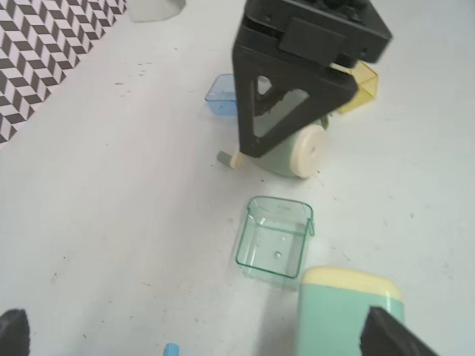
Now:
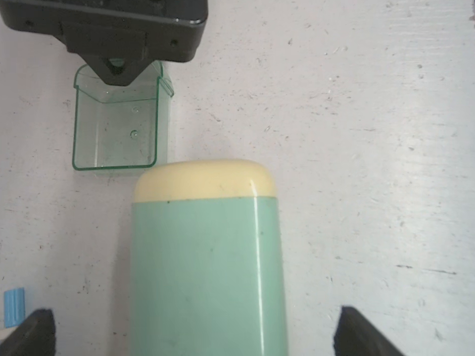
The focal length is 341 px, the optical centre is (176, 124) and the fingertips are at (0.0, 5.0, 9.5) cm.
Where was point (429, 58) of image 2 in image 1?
out of view
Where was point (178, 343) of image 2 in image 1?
out of view
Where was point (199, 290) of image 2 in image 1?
[344, 351]
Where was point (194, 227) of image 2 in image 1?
[345, 306]
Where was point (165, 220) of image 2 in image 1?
[325, 297]
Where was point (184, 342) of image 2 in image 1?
out of view
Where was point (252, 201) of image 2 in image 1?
[386, 299]
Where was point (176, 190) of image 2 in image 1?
[333, 280]
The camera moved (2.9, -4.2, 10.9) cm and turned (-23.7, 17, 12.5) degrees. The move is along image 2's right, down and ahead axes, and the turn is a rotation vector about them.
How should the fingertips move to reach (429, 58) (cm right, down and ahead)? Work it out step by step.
In image 1: out of view, so can't triangulate
Depth by eye ≈ 18.9 cm
Right of the camera ≈ 14.0 cm
Down from the camera ≈ -3.5 cm
From the fingertips = (right, down, depth) - fingertips = (14.0, -3.5, 18.9) - (0.0, 5.0, 9.5) = (14.0, -8.5, 9.4) cm
Between the fingers? no
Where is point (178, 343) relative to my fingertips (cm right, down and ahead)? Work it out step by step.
In image 1: out of view, so can't triangulate
Depth by eye ≈ 11.5 cm
Right of the camera ≈ 0.0 cm
Down from the camera ≈ 6.9 cm
From the fingertips = (right, down, depth) - fingertips = (0.0, 6.9, 11.5) - (0.0, 5.0, 9.5) = (0.0, 1.9, 2.0) cm
Between the fingers? no
